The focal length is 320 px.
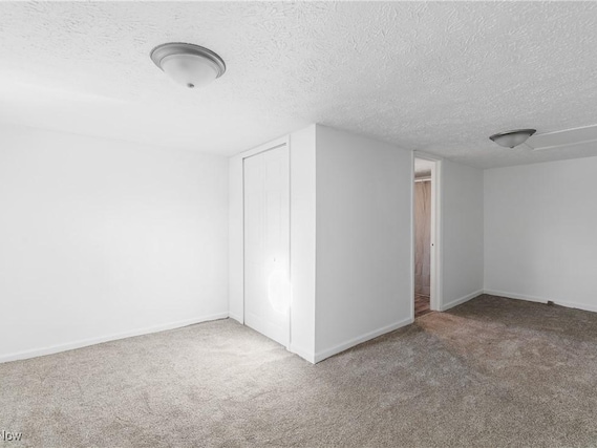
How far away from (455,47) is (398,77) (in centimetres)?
41

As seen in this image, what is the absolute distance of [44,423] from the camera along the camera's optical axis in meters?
2.18

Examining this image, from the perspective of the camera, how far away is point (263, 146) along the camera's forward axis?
3.82 m

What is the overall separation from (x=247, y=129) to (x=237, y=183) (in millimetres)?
1225

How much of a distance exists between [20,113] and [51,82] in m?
0.98

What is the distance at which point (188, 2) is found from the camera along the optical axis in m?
1.37

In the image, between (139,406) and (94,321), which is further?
(94,321)

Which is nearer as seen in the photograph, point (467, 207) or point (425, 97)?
point (425, 97)

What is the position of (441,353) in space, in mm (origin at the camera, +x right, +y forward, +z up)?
(1451, 3283, -1310)

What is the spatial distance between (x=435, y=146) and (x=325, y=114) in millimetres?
1920

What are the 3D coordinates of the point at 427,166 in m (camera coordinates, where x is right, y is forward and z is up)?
(2.12, 5.31, 0.95)

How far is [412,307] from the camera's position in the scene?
4.24m

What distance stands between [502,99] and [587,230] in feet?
12.2

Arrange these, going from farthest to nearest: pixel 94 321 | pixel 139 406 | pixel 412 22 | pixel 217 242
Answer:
pixel 217 242 → pixel 94 321 → pixel 139 406 → pixel 412 22

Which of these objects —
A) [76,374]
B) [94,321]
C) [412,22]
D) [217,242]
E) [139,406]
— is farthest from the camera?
[217,242]

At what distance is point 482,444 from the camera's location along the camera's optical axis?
196cm

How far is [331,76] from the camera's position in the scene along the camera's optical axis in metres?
2.07

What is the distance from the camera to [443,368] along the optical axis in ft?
9.65

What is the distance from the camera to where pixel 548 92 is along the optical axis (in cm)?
235

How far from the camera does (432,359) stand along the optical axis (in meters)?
3.14

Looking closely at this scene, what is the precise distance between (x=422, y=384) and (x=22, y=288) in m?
3.83

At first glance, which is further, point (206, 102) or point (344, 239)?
point (344, 239)

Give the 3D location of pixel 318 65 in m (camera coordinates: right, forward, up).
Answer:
(0.12, 1.92, 0.94)
